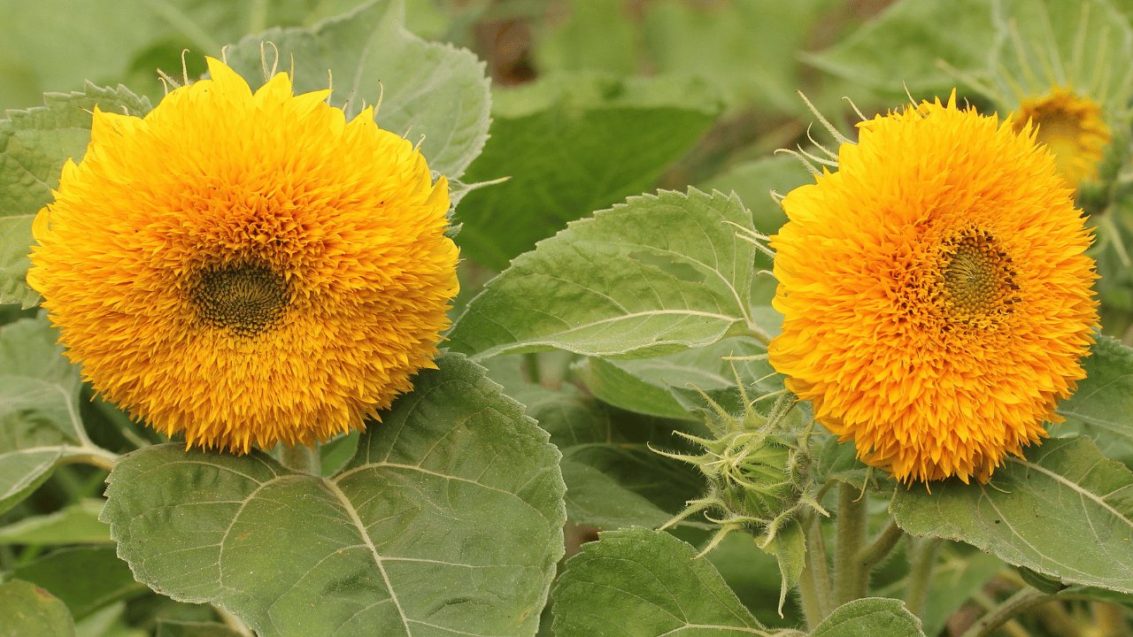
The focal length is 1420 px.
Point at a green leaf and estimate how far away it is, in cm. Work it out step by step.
Location: (623, 283)
Endpoints: (449, 333), (755, 247)
Size in pixels = sqrt((755 - 449)^2 + (333 - 247)^2) = 318 px
True size: about 9.8 cm
Distance = focal length * true size / size in pixels = 1420 * 9.8 / 318 = 43.8 cm
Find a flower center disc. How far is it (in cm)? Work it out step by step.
Location: (242, 298)
Endpoints: (193, 296), (288, 299)
Size in pixels = sqrt((288 - 193)^2 + (299 - 296)^2) = 95 px
True size: about 2.7 cm
Distance = focal length * true size / size in pixels = 1420 * 2.7 / 95 = 40.4 cm
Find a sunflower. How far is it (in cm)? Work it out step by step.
Location: (248, 263)
Endpoints: (37, 242), (456, 283)
Size in pixels = sqrt((456 - 37)^2 + (283 - 242)^2) = 421 px
True size: about 11.7 cm
Distance = focal length * true size / size in pixels = 1420 * 11.7 / 421 = 39.5 cm
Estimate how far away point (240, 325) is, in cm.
40.1
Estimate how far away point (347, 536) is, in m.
0.410
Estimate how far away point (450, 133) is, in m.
0.474
